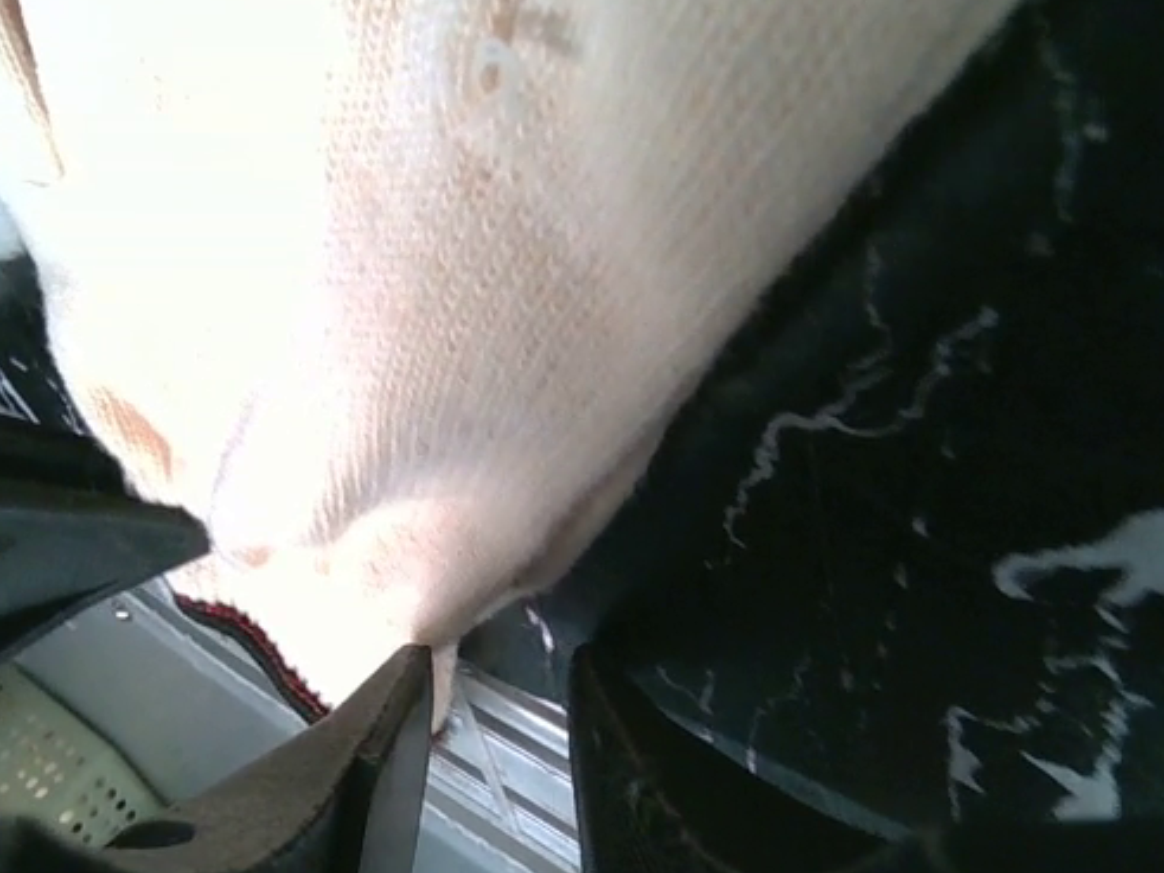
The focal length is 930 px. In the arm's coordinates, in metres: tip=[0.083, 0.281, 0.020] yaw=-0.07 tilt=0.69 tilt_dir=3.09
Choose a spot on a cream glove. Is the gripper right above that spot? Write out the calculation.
Cream glove: at (401, 240)
Spot straight below the gripper: (539, 624)
Gap right in the picture ≈ -0.011 m
Gap up in the picture ≈ 0.073 m
Picture right, in the arm's axes = (cos(yaw), sin(yaw)) = (cos(-0.07), sin(-0.07)) = (0.998, -0.070)
Picture up, in the arm's axes = (-sin(yaw), cos(yaw)) = (0.070, 0.998)
Move = gap right × picture right + gap up × picture up = -0.011 × (0.998, -0.070) + 0.073 × (0.070, 0.998) = (-0.006, 0.074) m
Goal = tip + move = (0.083, 0.281) + (-0.006, 0.074) = (0.077, 0.355) m
Distance to move = √((-0.006)² + 0.074²) = 0.074 m
Lined up (within 0.02 m)? 0.074 ≥ 0.02, so no
